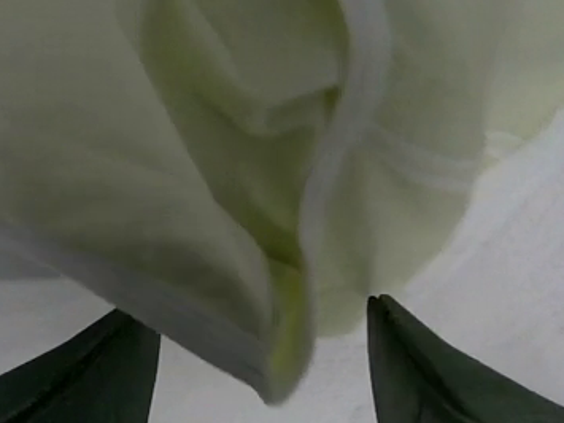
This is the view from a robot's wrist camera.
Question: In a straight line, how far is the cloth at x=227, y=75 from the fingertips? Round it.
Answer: approximately 6 centimetres

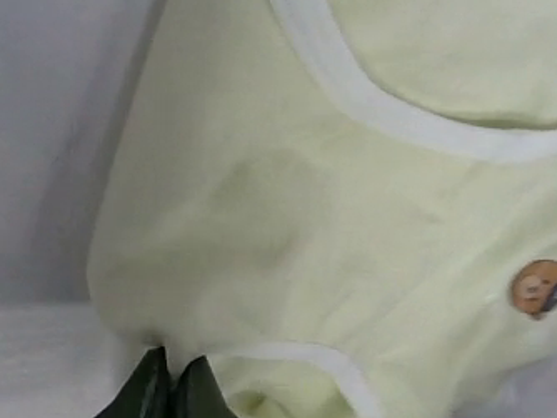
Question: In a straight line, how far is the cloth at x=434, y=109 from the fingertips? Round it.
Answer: approximately 8 centimetres

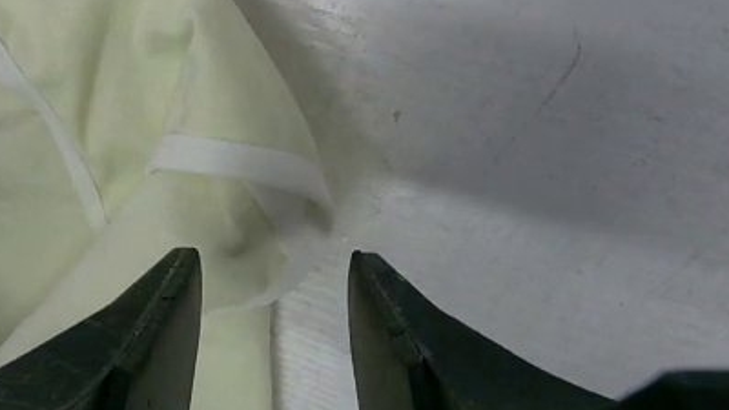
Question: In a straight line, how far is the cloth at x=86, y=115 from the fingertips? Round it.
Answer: approximately 7 centimetres

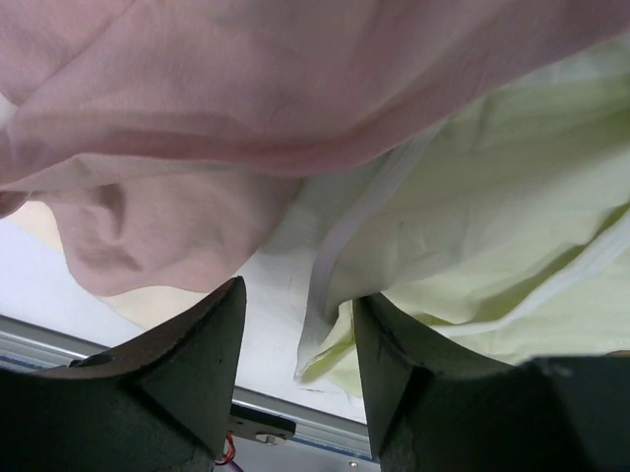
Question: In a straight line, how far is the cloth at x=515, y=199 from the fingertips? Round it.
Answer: approximately 8 centimetres

